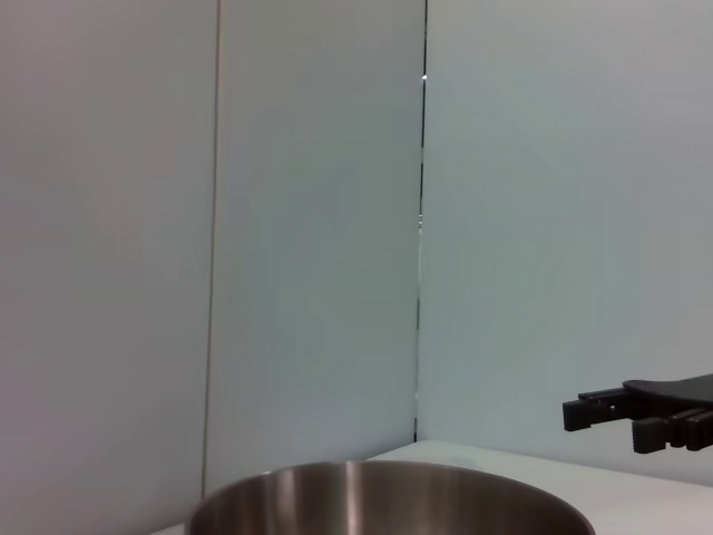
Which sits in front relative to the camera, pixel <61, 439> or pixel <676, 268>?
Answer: pixel <61, 439>
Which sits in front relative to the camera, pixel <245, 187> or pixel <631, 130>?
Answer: pixel <245, 187>
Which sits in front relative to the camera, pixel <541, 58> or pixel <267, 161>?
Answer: pixel <267, 161>
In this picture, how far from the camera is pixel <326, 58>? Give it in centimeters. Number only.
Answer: 80
